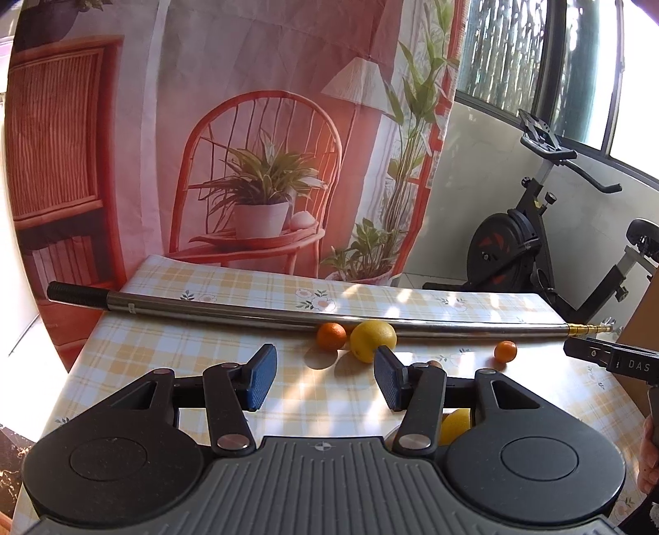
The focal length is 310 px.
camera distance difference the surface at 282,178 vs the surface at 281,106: 10 centimetres.
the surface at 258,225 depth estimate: 67 centimetres.
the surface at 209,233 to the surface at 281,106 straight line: 30 centimetres.
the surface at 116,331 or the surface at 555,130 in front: The surface at 116,331.
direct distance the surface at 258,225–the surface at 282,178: 12 centimetres.
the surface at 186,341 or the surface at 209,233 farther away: The surface at 209,233.
